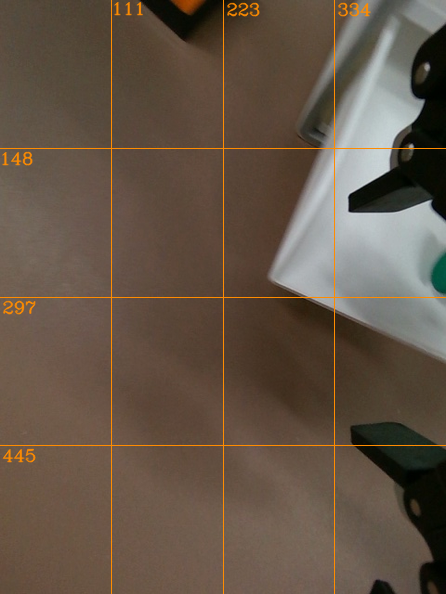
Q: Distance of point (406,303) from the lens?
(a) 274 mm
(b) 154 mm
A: (a) 274 mm
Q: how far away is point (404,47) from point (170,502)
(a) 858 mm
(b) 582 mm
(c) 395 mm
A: (c) 395 mm
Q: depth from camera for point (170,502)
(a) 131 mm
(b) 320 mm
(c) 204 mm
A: (b) 320 mm
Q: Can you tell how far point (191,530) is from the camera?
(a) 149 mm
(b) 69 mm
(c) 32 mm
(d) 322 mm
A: (d) 322 mm
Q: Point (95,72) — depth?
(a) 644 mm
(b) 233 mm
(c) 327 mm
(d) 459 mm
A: (c) 327 mm
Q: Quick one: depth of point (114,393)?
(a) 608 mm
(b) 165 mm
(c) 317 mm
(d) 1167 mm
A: (c) 317 mm
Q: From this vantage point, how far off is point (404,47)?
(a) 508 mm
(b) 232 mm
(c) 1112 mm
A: (b) 232 mm
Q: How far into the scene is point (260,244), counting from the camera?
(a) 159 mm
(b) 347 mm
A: (b) 347 mm
